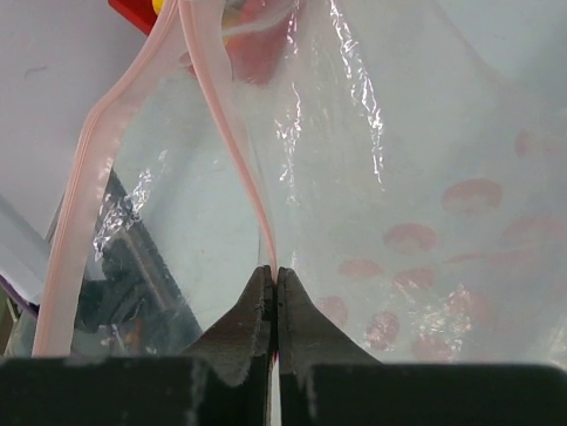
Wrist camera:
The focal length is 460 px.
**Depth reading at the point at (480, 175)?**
387 millimetres

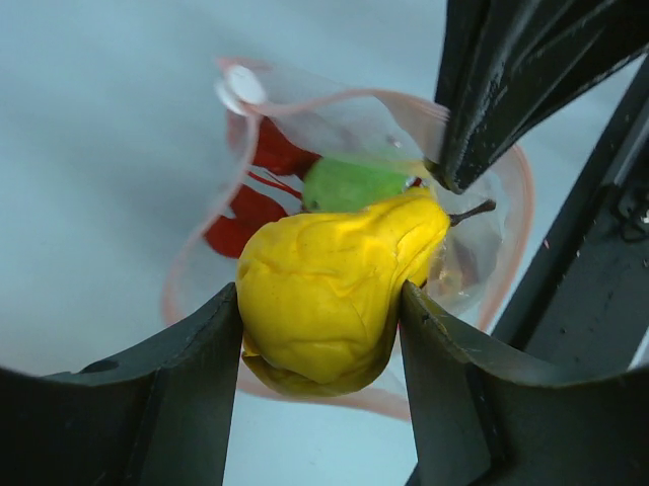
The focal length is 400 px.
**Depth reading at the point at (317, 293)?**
125 millimetres

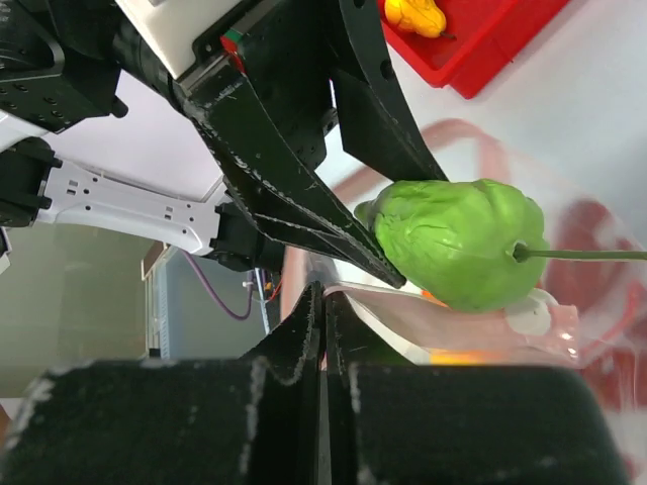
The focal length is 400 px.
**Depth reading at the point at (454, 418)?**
32 millimetres

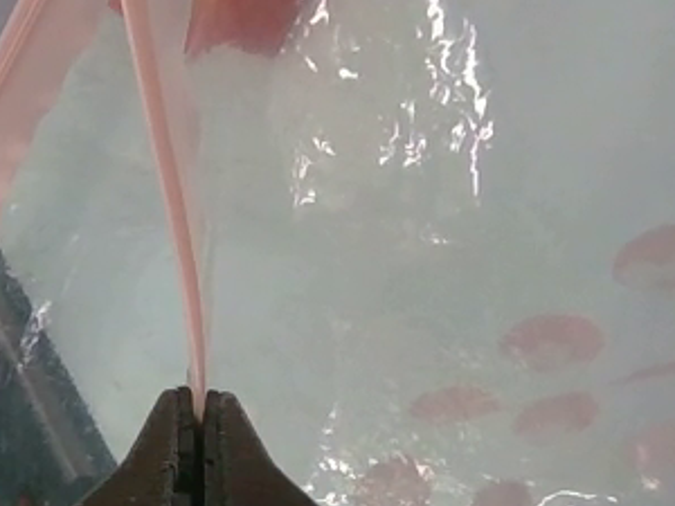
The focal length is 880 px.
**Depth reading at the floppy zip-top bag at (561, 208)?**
428 millimetres

